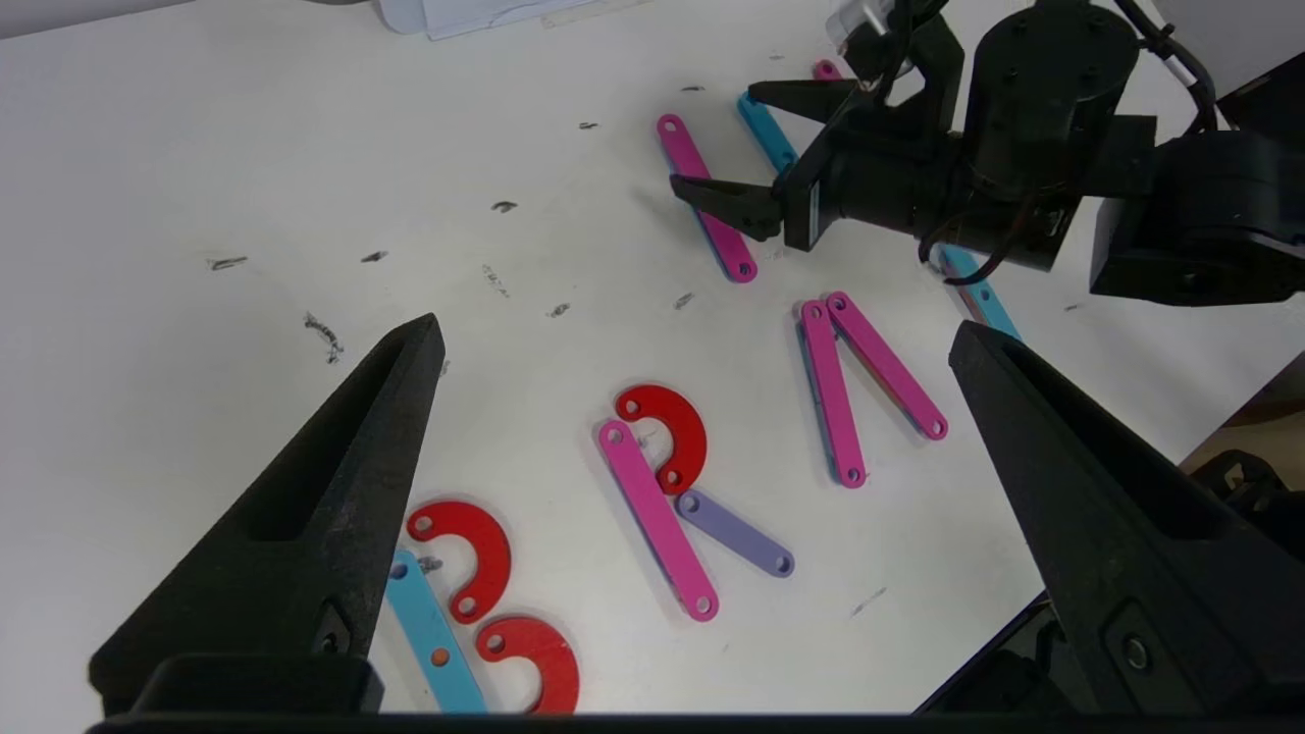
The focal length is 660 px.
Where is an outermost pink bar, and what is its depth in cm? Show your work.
Pixel: (868, 343)
Opposite edges: (829, 296), (943, 436)
Apparent size = √((943 - 829)² + (436 - 296)²) = 181 px
Actual size ≈ 13.2 cm
Depth = focal length × actual size / apparent size = 660 × 13.2 / 181 = 48.1 cm
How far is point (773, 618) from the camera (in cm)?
41.1
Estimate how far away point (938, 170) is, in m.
0.344
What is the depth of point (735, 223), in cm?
40.6
